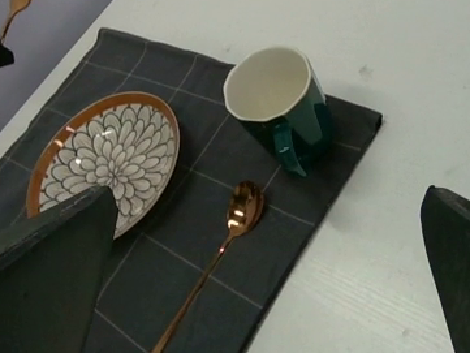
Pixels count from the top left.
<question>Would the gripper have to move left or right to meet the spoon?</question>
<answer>left</answer>
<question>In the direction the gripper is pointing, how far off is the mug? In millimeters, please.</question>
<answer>250 mm</answer>
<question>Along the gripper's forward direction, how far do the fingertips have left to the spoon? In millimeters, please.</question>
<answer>181 mm</answer>
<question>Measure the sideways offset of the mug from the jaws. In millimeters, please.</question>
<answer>right by 7 mm</answer>
